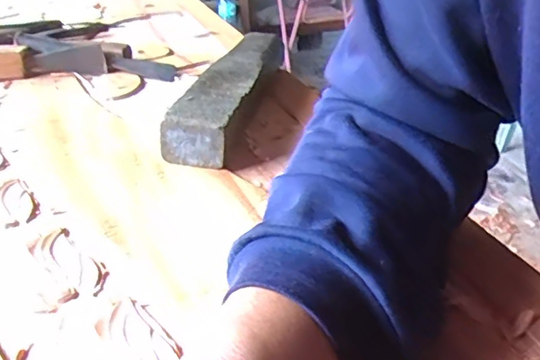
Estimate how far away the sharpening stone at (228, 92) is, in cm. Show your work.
Endpoints: (254, 32), (181, 165)
Physical size ≈ 15.2 cm
Size in the image = √((254 - 181)² + (165 - 32)²) = 152 px
Focal length ≈ 540 px
Distance from the camera = focal length · physical size / size in the image = 540 · 15.2 / 152 = 54.0 cm
